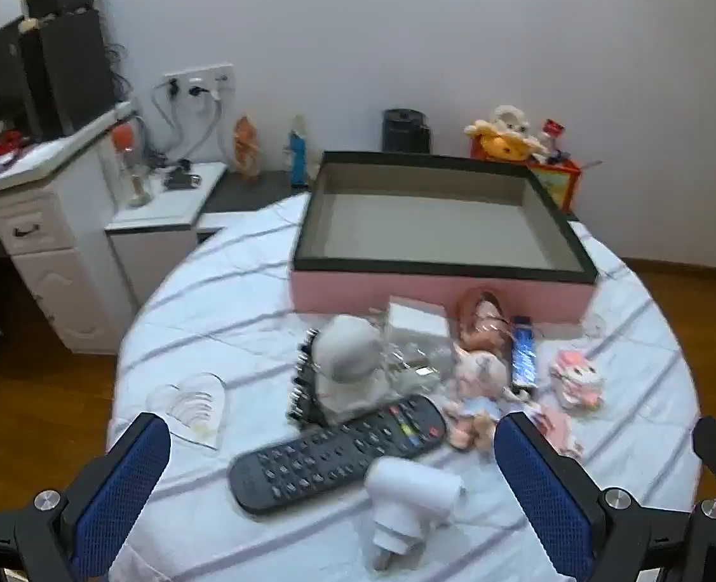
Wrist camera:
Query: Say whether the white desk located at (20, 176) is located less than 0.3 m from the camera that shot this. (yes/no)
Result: No
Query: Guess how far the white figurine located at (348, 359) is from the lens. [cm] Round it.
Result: 25
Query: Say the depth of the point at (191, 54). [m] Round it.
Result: 1.01
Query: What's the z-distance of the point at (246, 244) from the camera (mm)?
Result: 423
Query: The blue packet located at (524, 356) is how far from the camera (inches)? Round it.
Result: 12
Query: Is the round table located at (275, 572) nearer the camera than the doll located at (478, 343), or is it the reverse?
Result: round table
